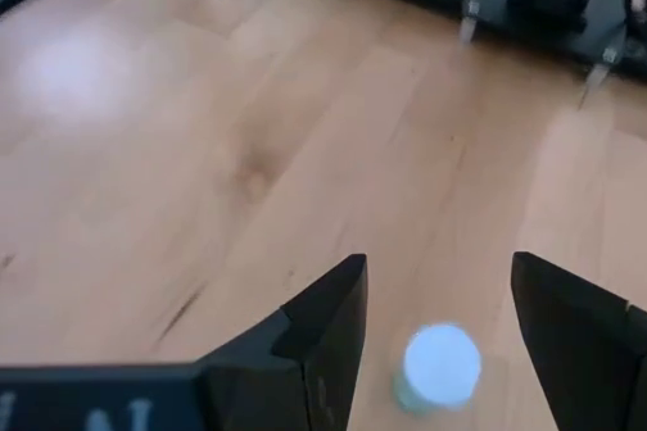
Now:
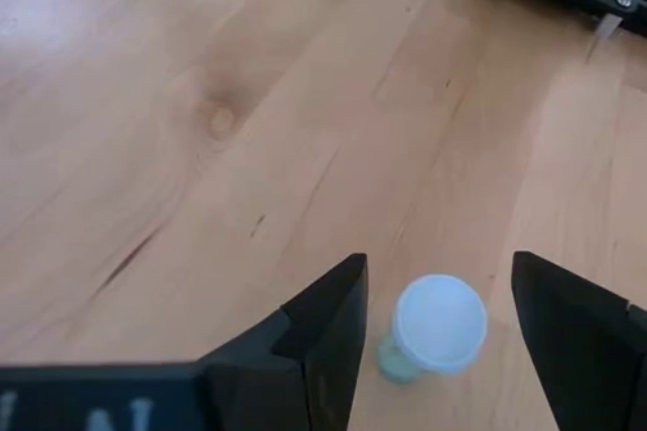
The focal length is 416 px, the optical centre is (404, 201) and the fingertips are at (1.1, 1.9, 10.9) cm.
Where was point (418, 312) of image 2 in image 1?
[423, 357]
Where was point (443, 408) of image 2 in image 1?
out of view
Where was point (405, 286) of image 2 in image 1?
[412, 336]
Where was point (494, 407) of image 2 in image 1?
out of view
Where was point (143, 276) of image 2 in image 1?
[194, 326]
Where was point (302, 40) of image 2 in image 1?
[321, 106]
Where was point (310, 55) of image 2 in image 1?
[328, 120]
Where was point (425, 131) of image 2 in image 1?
[432, 185]
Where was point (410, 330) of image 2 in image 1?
[416, 372]
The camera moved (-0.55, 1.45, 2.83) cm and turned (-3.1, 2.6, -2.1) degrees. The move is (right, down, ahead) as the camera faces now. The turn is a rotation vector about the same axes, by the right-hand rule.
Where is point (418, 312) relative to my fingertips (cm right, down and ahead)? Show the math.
In image 1: (423, 357)
Lens distortion: small
With the camera's turn undone = (423, 357) rotated by (3.1, -2.6, 2.1) degrees = (399, 332)
Shift in y = 332 − 312 = 20 px
Pixels from centre = 332 − 201 = 131 px
Depth = (focal length × move down − pixels from centre × move ahead) / shift = (416 × 1.45 − 131 × 2.83) / 20 = (603.2 − 370.73) / 20 = 232.47 / 20 = 11.6 cm
Right of the camera = (x − centre x) × depth / focal length = (418 − 404) × 11.6 / 416 = 0.4 cm
Down from the camera = (y − centre y) × depth / focal length = (312 − 201) × 11.6 / 416 = 3.1 cm
From the fingertips = (right, down, depth) − fingertips = (0.4, 3.1, 11.6) − (1.1, 1.9, 10.9) = (-0.7, 1.2, 0.7) cm
Would the fingertips close on that exact spot? maybe
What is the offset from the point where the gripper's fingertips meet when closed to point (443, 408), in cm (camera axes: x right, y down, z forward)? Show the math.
In image 1: out of view, so can't triangulate
Depth ≈ 16.1 cm
Right of the camera = (x − centre x) × depth / focal length = (443 − 404) × 16.1 / 416 = 1.5 cm
Down from the camera = (y − centre y) × depth / focal length = (408 − 201) × 16.1 / 416 = 8.0 cm
From the fingertips = (right, down, depth) − fingertips = (1.5, 8.0, 16.1) − (1.1, 1.9, 10.9) = (0.4, 6.1, 5.2) cm
Would the fingertips close on that exact spot? no
